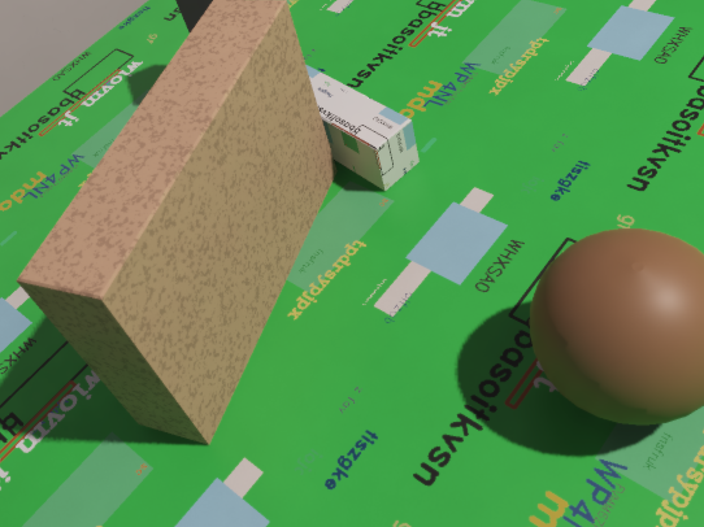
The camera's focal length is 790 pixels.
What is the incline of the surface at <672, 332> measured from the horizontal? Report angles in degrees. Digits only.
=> 37
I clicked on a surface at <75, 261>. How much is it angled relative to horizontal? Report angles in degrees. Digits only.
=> 0
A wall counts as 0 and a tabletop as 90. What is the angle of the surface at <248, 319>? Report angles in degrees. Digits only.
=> 0
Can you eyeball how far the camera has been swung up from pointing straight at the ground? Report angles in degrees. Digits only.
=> 39
